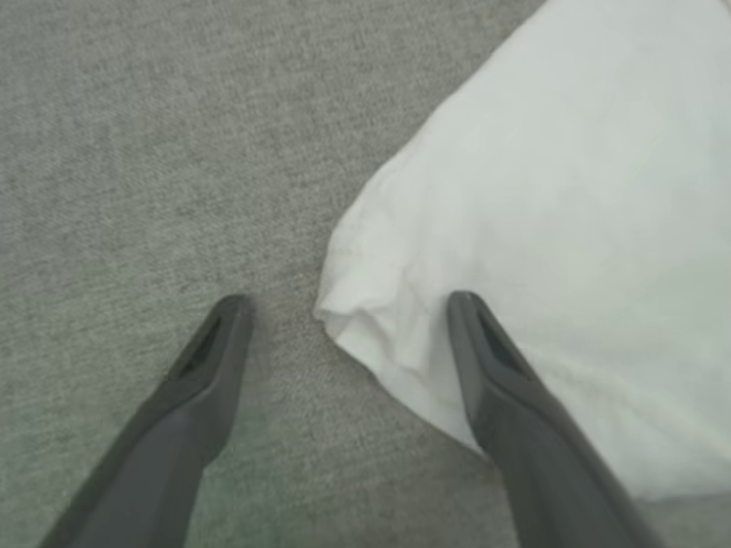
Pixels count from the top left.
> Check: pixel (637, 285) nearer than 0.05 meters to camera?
No
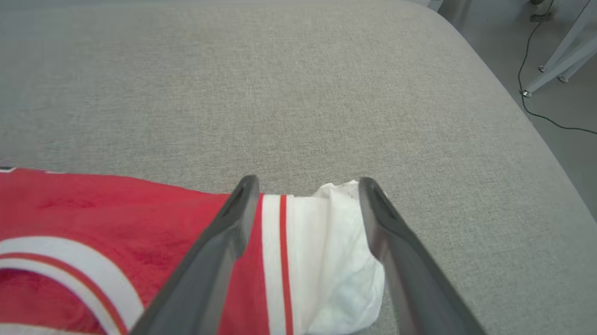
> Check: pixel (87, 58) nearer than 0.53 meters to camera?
Yes
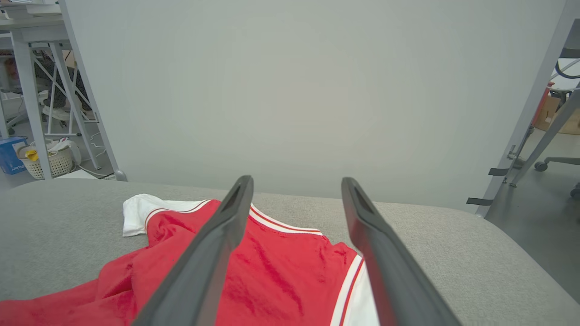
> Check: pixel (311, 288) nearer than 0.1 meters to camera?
No
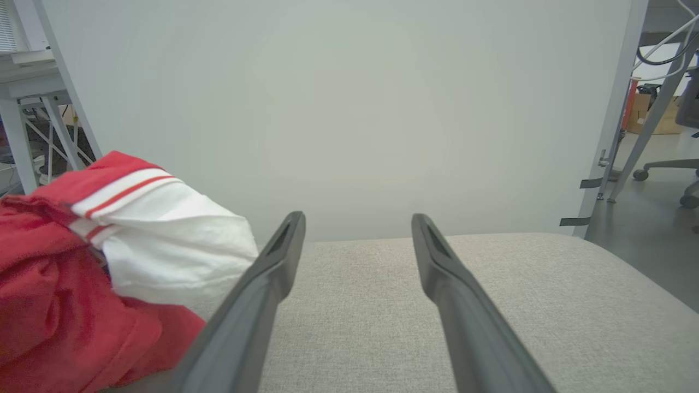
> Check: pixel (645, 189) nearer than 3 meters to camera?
Yes
